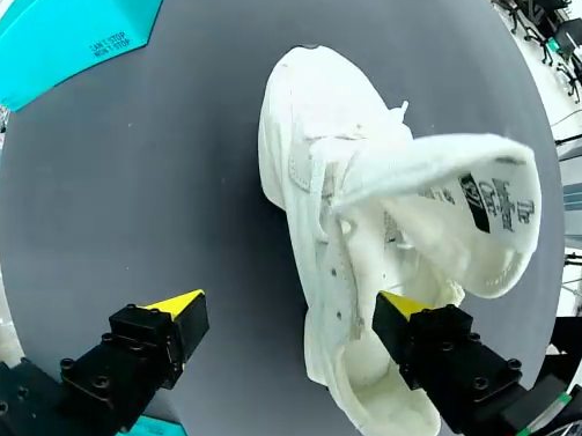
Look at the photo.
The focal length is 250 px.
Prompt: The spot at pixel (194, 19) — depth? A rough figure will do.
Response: 8 in.

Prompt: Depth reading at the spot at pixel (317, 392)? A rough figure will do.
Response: 8 in.

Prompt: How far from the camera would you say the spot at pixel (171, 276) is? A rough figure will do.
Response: 7 in.

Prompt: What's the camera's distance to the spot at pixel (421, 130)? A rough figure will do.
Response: 8 in.

